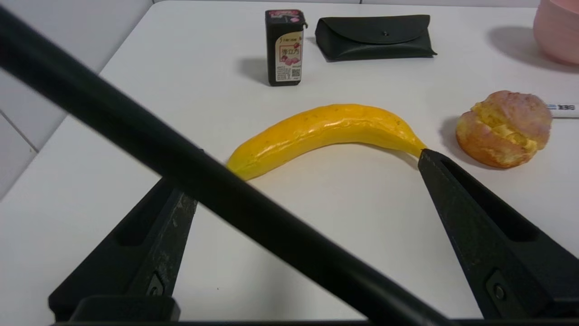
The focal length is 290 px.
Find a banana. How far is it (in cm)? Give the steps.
Position in the image: (326, 131)
Edges: (235, 150), (409, 126)
Apparent span = sqrt((409 - 235)^2 + (150 - 126)^2) = 176 px
Real span ≈ 16.9 cm
Distance = focal length * real span / apparent span = 290 * 16.9 / 176 = 27.8 cm
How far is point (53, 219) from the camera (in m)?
0.24
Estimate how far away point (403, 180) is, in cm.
27.4
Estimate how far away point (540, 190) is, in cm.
26.7
